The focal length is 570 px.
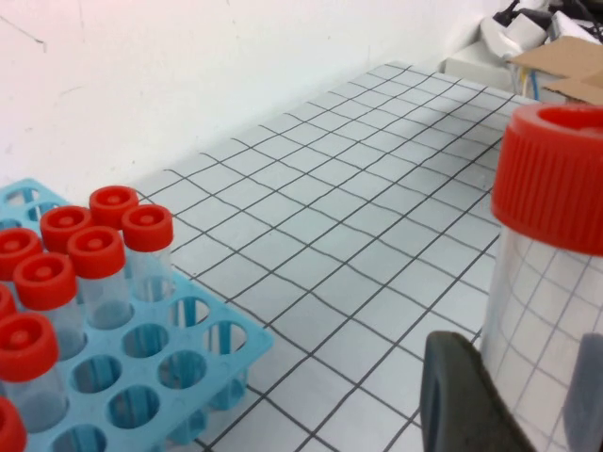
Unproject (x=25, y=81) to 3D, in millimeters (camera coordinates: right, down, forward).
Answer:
(-225, -122, 468)

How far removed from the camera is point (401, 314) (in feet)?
1.53

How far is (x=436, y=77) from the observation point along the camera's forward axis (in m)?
0.99

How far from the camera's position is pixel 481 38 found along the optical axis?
122.0cm

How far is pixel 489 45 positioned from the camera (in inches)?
45.64

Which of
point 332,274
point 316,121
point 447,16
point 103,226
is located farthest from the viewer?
point 447,16

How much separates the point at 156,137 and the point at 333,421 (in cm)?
36.8

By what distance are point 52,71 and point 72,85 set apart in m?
0.02

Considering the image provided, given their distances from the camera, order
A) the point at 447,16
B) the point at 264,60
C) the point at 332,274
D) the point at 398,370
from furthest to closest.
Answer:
the point at 447,16, the point at 264,60, the point at 332,274, the point at 398,370

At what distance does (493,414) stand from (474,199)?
0.58 metres

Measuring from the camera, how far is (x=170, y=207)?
58.3 cm

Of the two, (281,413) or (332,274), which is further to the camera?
(332,274)

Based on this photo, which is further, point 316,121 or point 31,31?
point 316,121

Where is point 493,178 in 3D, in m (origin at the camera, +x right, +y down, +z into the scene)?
(0.222, -0.062, 0.677)

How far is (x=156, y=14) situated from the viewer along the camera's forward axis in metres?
0.55

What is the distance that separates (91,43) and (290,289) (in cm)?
27.5

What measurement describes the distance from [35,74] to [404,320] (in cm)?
36.0

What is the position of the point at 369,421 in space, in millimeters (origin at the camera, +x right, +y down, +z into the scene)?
(43, 124, 374)

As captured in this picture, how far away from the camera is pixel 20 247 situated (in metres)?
0.33

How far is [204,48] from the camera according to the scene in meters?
0.61

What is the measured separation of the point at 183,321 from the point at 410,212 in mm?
306

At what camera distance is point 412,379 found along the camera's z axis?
1.337ft

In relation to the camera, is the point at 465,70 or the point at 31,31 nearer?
the point at 31,31
